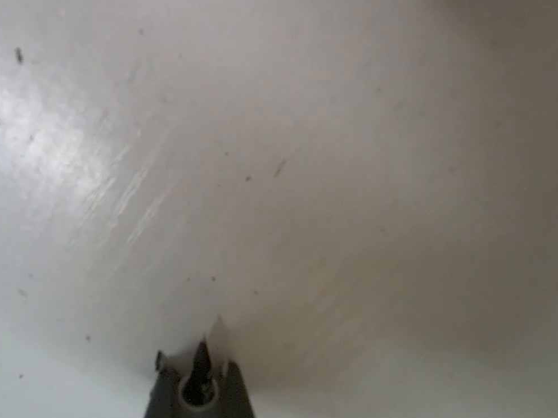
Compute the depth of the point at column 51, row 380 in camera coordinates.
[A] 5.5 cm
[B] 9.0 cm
B
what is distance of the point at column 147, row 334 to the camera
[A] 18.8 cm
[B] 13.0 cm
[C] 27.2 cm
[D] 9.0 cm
D
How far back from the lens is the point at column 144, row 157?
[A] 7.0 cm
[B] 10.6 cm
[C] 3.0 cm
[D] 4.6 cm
A
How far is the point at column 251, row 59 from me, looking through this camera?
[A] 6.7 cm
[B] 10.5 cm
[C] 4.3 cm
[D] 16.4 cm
A
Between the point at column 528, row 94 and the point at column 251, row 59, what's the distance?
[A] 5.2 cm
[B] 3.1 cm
A
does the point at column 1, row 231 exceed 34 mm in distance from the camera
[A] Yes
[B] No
A
